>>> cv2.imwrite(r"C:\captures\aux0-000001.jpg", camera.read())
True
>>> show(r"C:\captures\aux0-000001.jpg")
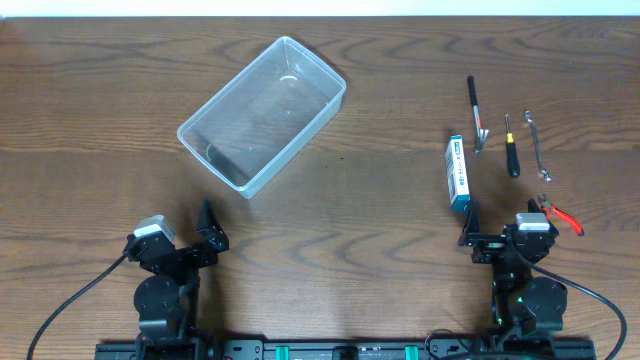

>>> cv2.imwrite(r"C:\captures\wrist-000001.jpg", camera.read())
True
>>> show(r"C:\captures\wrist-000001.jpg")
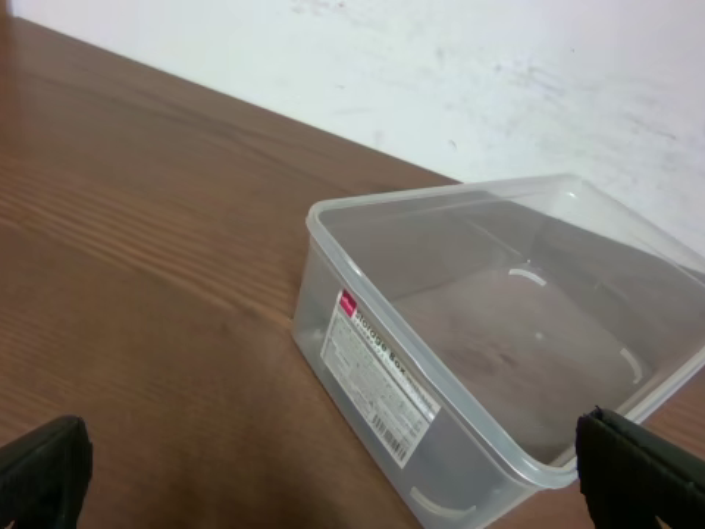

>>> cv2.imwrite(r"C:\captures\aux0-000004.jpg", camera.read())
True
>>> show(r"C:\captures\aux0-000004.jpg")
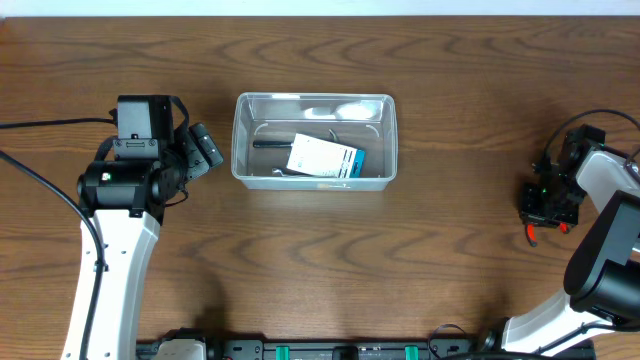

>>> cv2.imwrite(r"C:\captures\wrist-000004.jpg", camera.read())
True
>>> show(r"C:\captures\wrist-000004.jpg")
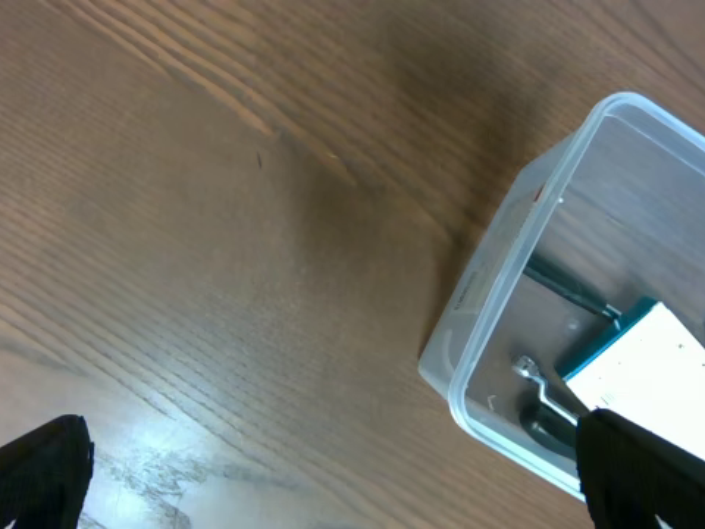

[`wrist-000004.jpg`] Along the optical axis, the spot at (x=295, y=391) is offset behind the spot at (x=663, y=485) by 22.8 cm.
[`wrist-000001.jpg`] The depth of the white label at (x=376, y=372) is 24.2 cm.
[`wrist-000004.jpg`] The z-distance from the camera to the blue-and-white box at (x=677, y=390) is 29.2 cm.
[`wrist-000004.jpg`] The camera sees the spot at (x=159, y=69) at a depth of 30.0 cm.
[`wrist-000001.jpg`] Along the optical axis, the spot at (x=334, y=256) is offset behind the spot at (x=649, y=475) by 17.5 cm.
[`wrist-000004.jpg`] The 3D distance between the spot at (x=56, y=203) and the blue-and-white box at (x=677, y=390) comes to 39.7 cm.
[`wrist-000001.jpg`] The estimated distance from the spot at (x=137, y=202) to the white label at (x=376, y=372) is 26.6 cm.
